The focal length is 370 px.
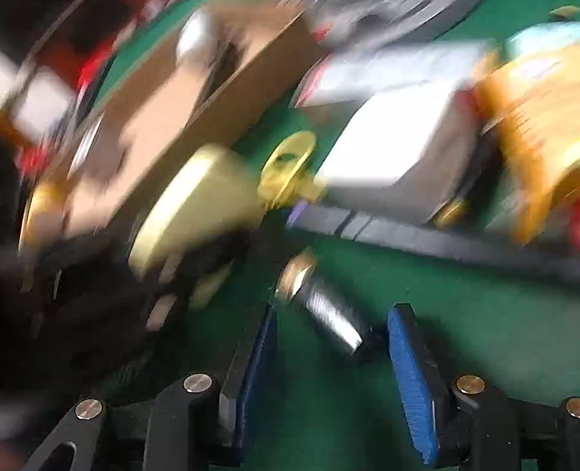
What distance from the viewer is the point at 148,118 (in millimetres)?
308

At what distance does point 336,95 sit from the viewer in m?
0.15

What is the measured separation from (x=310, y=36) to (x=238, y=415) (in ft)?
0.70

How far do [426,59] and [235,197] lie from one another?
99 millimetres

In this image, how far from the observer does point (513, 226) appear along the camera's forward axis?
4.19 inches

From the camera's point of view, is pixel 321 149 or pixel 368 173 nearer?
pixel 368 173

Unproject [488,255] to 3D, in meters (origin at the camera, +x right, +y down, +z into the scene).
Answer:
(0.064, 0.007, 0.107)

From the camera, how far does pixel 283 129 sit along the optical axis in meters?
0.20

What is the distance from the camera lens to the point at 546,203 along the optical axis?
8.2 cm

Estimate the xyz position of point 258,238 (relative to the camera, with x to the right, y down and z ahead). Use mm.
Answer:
(-14, 1, 166)

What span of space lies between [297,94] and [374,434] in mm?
185

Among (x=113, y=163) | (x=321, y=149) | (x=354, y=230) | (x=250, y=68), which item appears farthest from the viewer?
(x=113, y=163)

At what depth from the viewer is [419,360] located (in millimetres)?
79

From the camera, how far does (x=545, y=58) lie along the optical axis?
0.306ft

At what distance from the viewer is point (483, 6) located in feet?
0.53

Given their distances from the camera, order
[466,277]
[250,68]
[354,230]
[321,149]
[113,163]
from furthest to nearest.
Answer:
1. [113,163]
2. [250,68]
3. [321,149]
4. [354,230]
5. [466,277]

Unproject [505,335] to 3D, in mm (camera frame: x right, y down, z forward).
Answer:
(63, 31, 94)

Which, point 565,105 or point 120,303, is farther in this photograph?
point 120,303

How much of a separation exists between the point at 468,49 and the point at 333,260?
0.335ft

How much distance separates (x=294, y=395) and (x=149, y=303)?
0.203ft

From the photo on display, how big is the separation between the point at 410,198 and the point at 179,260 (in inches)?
3.57

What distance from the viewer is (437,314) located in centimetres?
10.9

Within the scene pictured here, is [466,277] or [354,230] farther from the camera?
[354,230]
